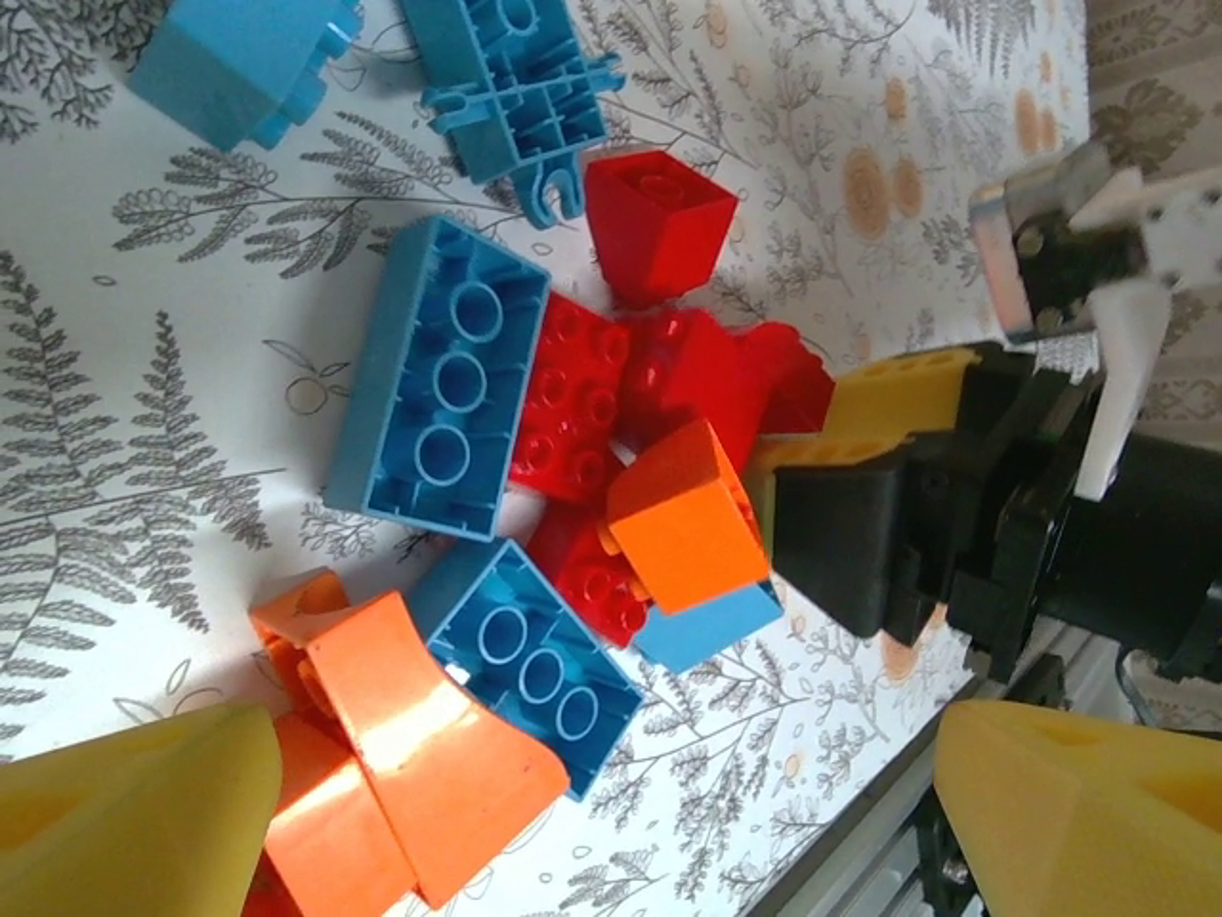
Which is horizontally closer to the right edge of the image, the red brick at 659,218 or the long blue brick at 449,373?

the red brick

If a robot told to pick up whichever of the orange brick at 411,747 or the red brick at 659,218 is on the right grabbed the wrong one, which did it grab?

the orange brick

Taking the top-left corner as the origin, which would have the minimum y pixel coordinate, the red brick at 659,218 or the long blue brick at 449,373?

the red brick

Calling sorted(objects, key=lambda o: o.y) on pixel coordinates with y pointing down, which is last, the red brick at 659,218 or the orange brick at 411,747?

the orange brick

